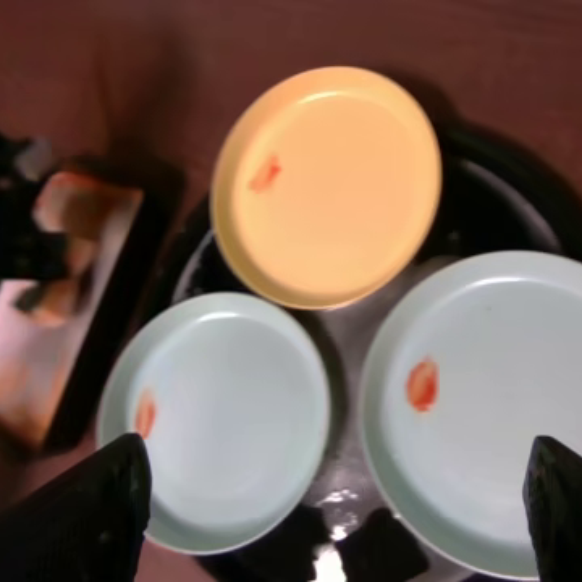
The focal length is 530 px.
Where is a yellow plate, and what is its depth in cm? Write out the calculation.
Location: (327, 172)
Endpoints: (287, 304), (365, 71)
Size in pixels = sqrt((365 - 287)^2 + (304 - 71)^2) = 246 px
Real size: about 18.2 cm
Distance from the camera = focal length * real size / size in pixels = 530 * 18.2 / 246 = 39.2 cm
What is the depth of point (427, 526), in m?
0.325
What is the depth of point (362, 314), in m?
0.385
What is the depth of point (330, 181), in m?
0.406
